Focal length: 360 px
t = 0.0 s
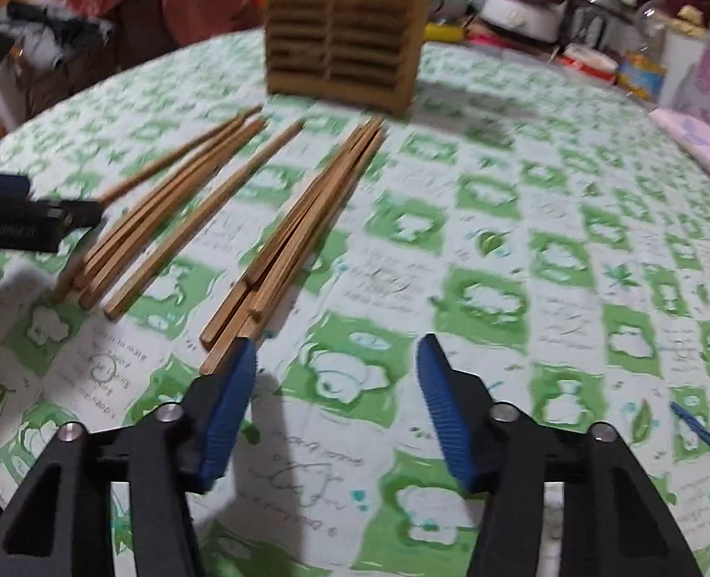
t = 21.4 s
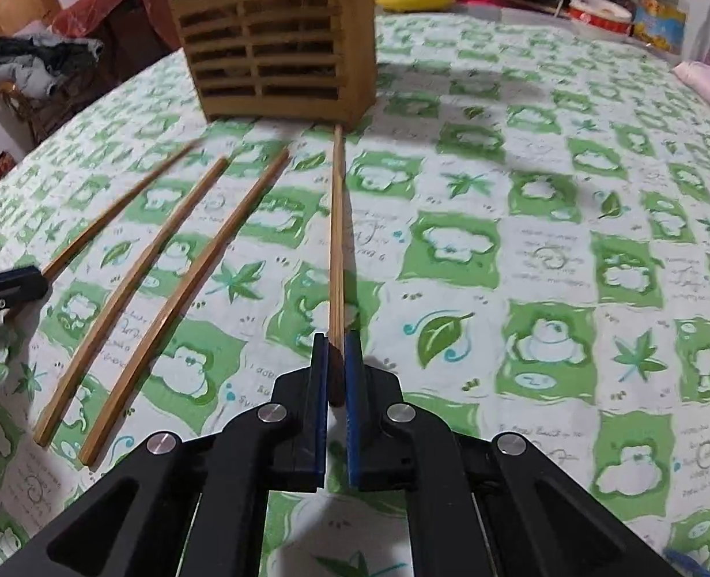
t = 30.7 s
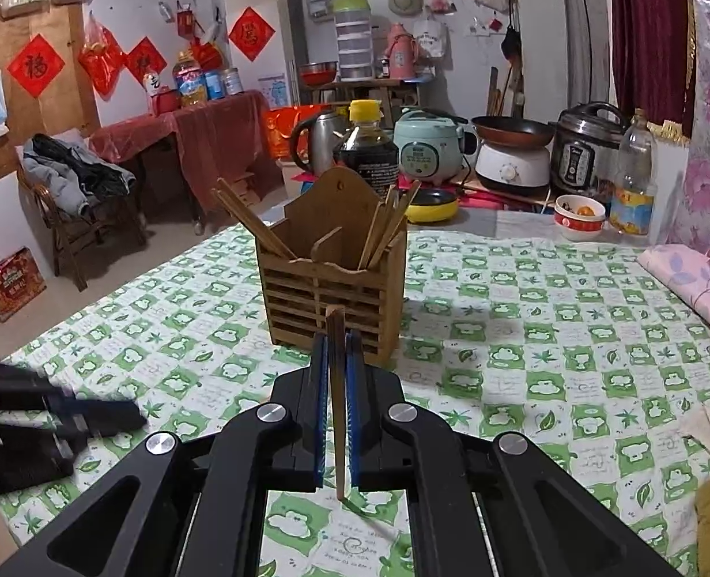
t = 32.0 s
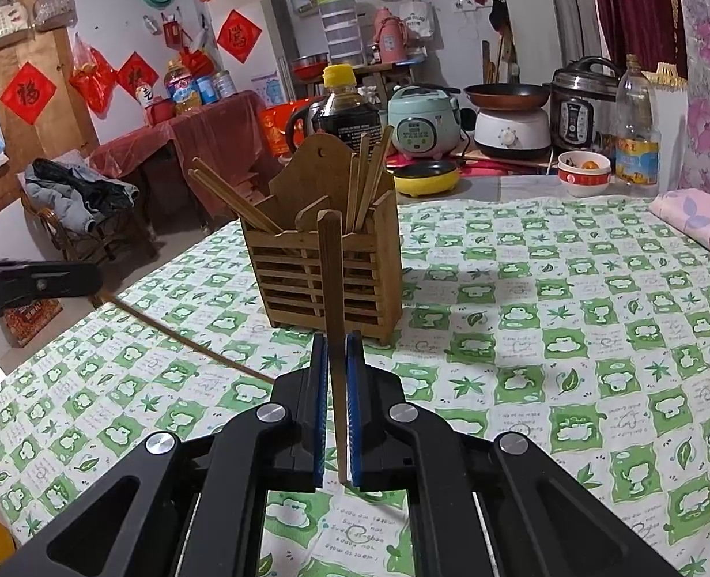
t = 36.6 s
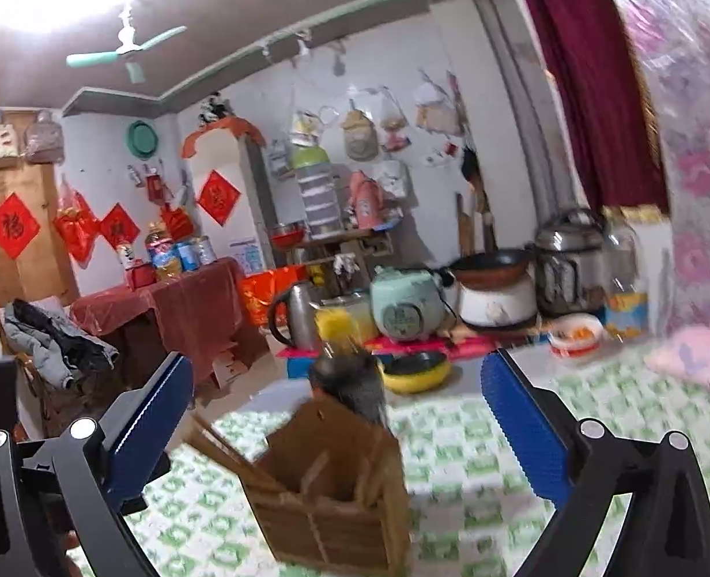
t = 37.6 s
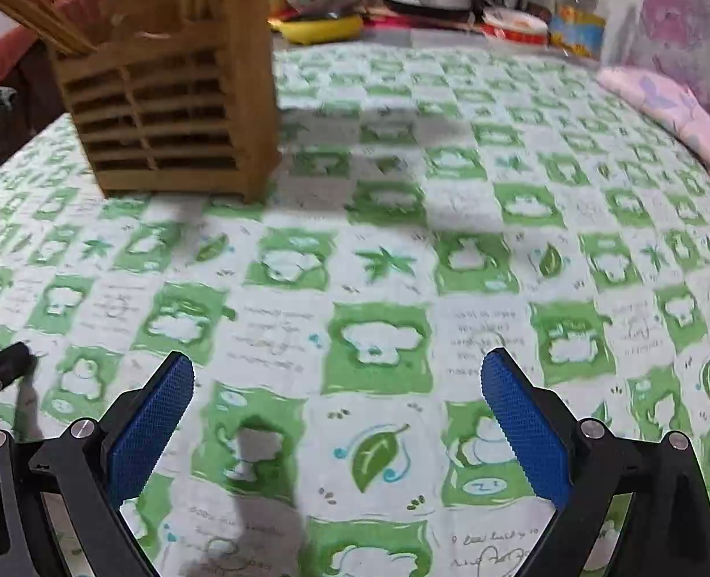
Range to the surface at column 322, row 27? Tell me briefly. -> Around 48.0 cm.
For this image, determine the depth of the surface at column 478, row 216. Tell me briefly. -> Estimated at 19.8 cm.
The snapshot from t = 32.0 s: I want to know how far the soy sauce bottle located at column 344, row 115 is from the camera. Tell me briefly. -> 32.7 cm or so.
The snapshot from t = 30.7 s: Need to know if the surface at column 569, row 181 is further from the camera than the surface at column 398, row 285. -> yes
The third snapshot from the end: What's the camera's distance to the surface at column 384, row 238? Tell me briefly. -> About 31.4 cm.
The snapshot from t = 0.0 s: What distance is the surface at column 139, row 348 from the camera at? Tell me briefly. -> Maybe 12.9 cm.
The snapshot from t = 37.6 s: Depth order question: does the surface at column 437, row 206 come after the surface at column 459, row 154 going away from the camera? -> no
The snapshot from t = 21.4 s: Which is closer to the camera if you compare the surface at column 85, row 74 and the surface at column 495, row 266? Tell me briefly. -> It looks like the surface at column 495, row 266 is nearer.
